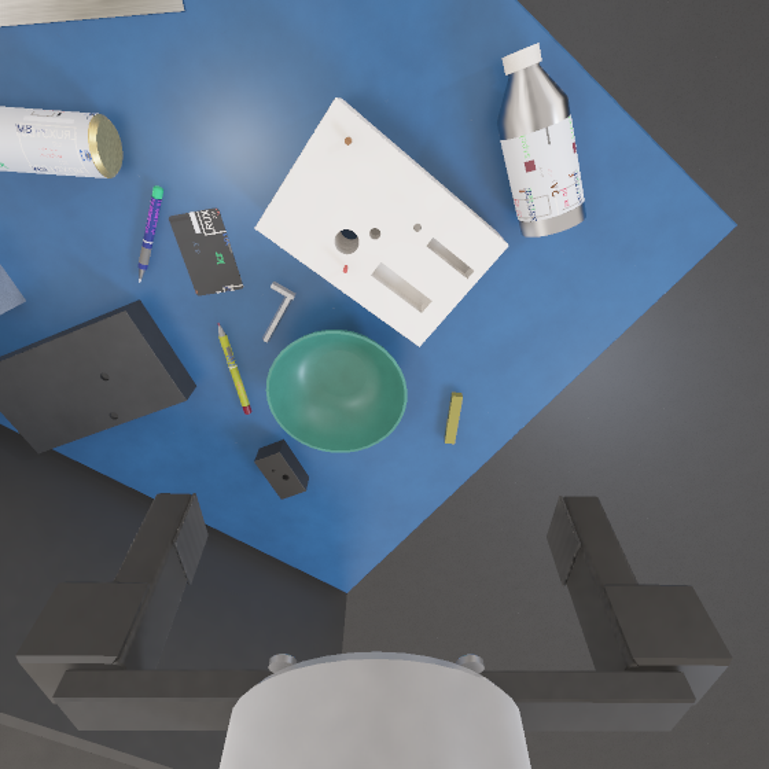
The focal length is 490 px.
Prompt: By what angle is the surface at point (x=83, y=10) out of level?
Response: Approximately 0°.

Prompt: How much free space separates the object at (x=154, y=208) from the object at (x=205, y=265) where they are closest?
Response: Approximately 0.9 cm.

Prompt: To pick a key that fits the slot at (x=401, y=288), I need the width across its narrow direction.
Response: Approximately 1.6 cm.

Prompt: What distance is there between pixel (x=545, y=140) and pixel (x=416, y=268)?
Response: Approximately 15.1 cm.

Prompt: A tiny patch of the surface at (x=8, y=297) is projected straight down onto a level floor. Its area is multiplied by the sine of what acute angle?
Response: Approximately 0°.

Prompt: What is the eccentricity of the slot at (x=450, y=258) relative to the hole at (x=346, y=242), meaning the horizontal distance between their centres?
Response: Approximately 9.8 cm.

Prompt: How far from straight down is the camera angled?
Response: Approximately 29°.

